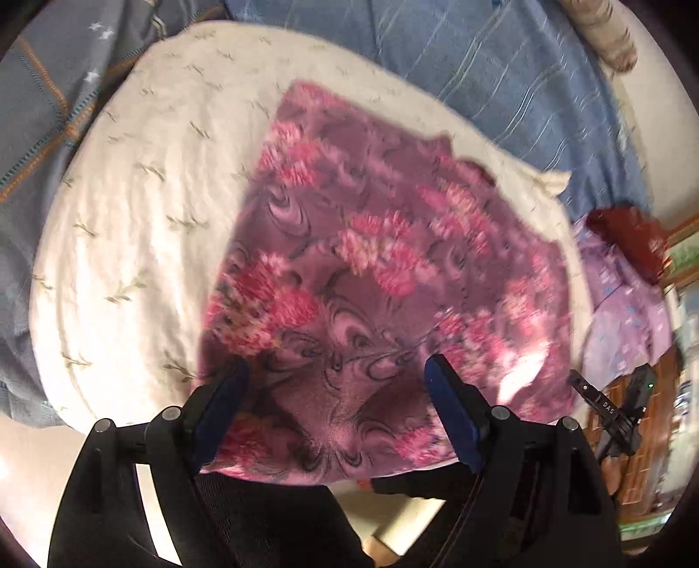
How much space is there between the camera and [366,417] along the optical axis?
12.9 cm

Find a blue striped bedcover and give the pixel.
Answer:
[503,74]

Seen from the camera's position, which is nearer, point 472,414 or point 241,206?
point 472,414

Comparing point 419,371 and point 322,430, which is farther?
point 419,371

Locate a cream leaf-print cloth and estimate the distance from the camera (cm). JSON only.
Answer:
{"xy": [144, 184], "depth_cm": 11.3}

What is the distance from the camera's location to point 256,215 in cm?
13.9

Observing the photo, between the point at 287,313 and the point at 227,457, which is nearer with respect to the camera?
the point at 227,457

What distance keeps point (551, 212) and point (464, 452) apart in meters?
0.647

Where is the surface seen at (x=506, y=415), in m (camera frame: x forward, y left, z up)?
(0.067, -0.052, -0.042)

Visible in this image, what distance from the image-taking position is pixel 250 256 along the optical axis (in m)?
0.130

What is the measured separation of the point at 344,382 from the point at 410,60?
1.488ft

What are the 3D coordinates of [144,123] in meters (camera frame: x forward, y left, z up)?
(0.121, 0.137, 0.112)

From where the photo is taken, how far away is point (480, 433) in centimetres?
6.3

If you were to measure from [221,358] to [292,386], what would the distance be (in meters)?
0.036

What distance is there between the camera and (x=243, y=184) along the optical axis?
0.144 metres

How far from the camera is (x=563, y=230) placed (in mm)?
468

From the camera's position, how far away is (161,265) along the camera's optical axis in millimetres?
110

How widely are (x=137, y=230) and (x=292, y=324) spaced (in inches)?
3.85

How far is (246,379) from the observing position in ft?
0.343
